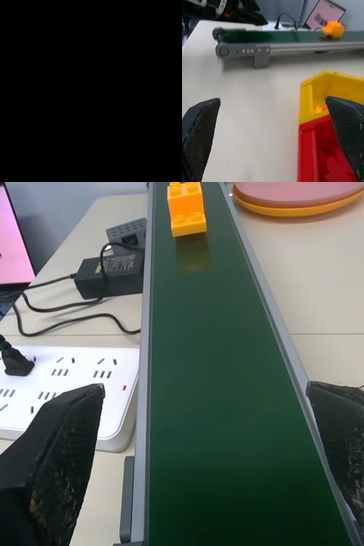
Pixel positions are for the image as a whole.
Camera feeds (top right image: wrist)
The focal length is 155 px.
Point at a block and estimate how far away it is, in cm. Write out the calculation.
Location: (332, 28)
Edge pixels: (327, 22), (340, 38)
Apparent size = sqrt((340 - 327)^2 + (38 - 22)^2) = 21 px
True size ≈ 6.6 cm
Distance from the camera = focal length * true size / apparent size = 155 * 6.6 / 21 = 48.7 cm
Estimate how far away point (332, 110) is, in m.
0.095
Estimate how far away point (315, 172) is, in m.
0.182
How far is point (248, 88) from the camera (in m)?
0.360
